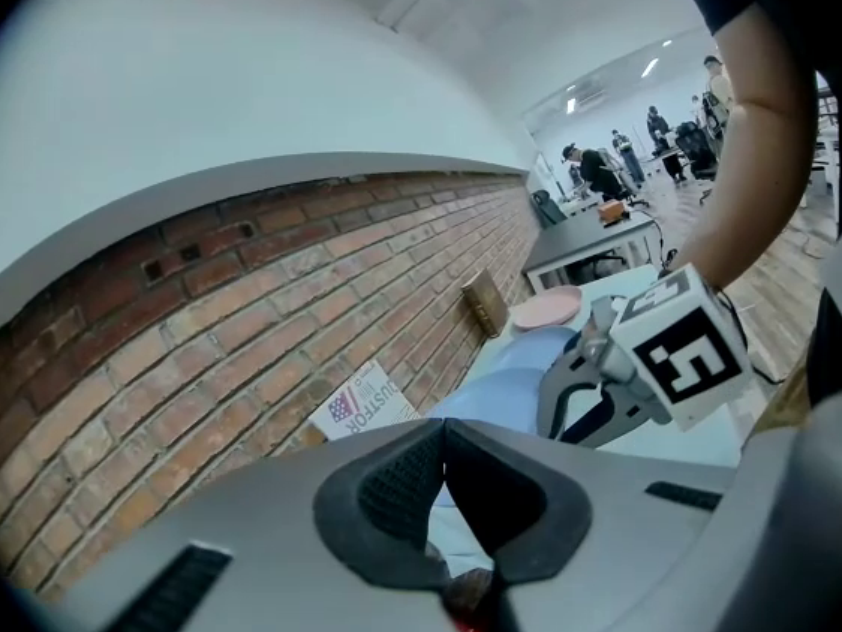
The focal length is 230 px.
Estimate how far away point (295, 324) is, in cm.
39.8
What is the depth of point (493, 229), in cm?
126.5
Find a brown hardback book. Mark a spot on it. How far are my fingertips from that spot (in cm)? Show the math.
Where the fingertips would meet: pixel (459, 411), depth ~ 11.0 cm
Brown hardback book: pixel (481, 292), depth ~ 79.0 cm
Ahead = object depth - fingertip depth = 79.0 - 11.0 = 68.0 cm
Right of the fingertips ~ 12.5 cm
Down from the fingertips ~ -10.7 cm
Distance = sqrt(ahead**2 + right**2 + down**2) = sqrt(68.0**2 + 12.5**2 + (-10.7)**2) = 70.0 cm
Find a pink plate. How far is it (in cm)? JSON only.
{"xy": [555, 306], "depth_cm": 74.4}
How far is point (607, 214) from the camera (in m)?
1.259
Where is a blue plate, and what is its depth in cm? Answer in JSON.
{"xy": [535, 349], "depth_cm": 60.0}
